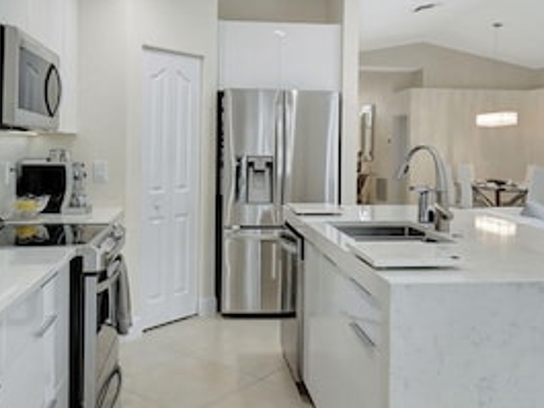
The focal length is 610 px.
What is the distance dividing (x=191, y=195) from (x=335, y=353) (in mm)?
2507

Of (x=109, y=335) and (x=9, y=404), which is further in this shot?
(x=109, y=335)

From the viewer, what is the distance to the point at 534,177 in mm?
7888

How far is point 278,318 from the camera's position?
4710mm

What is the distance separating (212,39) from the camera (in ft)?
14.9

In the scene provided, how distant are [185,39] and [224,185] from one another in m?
1.11

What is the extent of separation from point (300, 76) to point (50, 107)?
2295mm

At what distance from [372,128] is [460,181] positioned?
2708 mm

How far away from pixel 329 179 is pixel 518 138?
6.34m

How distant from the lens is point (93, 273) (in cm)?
239

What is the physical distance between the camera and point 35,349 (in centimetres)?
192

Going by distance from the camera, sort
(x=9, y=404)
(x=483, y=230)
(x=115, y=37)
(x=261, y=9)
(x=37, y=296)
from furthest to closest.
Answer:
1. (x=261, y=9)
2. (x=115, y=37)
3. (x=483, y=230)
4. (x=37, y=296)
5. (x=9, y=404)

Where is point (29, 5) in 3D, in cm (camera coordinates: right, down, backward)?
(-116, -96, -287)

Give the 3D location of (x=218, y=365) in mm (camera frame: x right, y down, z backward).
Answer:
(-315, 952, -3659)

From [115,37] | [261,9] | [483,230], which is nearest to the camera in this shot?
[483,230]

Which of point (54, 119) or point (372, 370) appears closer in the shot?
point (372, 370)

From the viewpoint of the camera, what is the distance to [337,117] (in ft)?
15.3

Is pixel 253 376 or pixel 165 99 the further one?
pixel 165 99

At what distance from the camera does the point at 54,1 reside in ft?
11.1

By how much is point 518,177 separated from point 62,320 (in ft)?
29.5

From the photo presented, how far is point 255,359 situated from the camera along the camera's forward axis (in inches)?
148

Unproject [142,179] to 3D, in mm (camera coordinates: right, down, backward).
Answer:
(-903, -180, -4248)

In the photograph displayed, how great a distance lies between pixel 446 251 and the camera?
2.05m
